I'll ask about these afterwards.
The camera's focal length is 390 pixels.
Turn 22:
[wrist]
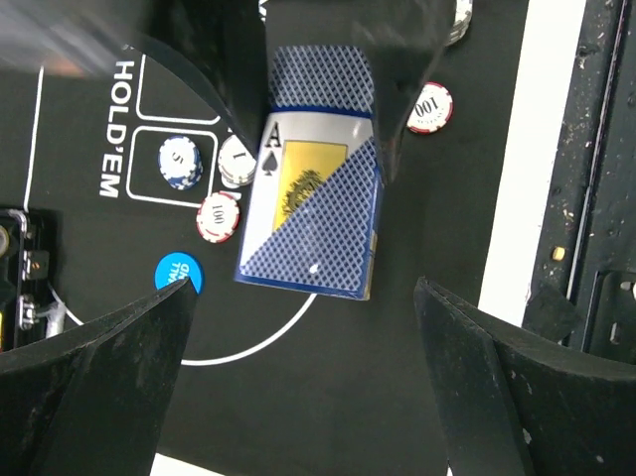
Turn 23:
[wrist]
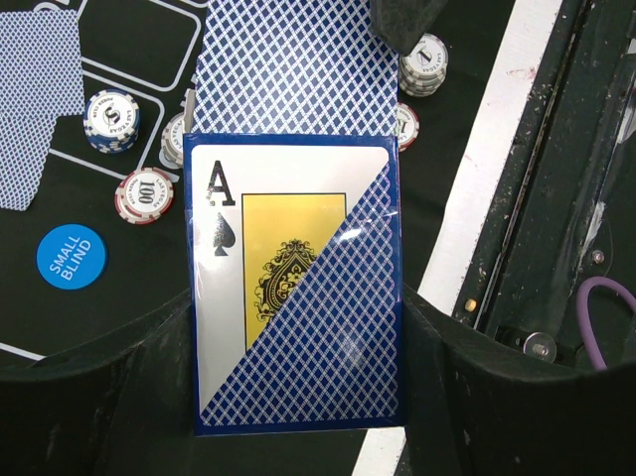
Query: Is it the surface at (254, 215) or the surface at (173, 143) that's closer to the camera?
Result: the surface at (254, 215)
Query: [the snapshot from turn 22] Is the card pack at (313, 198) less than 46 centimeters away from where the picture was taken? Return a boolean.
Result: true
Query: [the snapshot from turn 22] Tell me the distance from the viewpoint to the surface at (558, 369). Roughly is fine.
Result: 7 centimeters
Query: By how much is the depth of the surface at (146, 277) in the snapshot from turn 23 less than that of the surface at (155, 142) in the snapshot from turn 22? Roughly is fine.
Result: 7 centimeters
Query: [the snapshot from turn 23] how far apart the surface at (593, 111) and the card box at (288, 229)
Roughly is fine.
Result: 37 centimeters
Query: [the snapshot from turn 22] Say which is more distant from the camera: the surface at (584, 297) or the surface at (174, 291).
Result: the surface at (584, 297)
